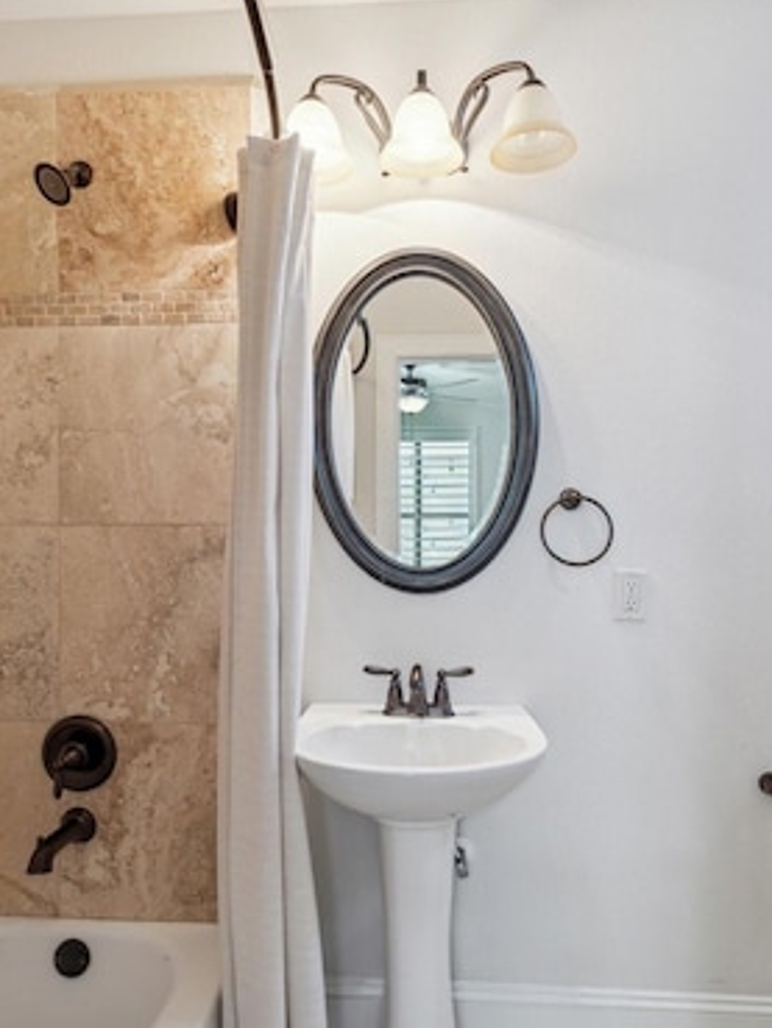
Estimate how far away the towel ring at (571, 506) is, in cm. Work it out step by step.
Edges: (575, 487), (575, 568)
Real size ≈ 18.3 cm
Size in pixels = 568 − 487 = 81 px
Focal length ≈ 660 px
Depth = focal length × real size / size in pixels = 660 × 18.3 / 81 = 149.1 cm
